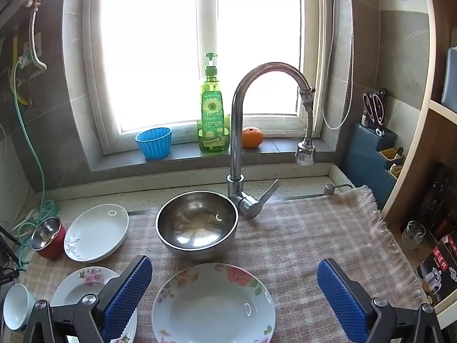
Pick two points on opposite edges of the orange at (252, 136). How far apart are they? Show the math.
Physical span ≈ 6.5 cm
Edge pixels: (252, 126), (252, 148)
Span in pixels = 148 − 126 = 22 px
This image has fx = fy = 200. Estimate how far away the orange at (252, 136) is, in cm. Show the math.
Depth = focal length × physical span ÷ span in pixels = 200 × 6.5 ÷ 22 = 59.1 cm
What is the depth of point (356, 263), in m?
0.342
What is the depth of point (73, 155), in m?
0.473
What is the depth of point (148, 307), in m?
0.282
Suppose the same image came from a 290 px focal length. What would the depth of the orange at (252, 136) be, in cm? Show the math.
Depth = focal length × physical span ÷ span in pixels = 290 × 6.5 ÷ 22 = 85.7 cm
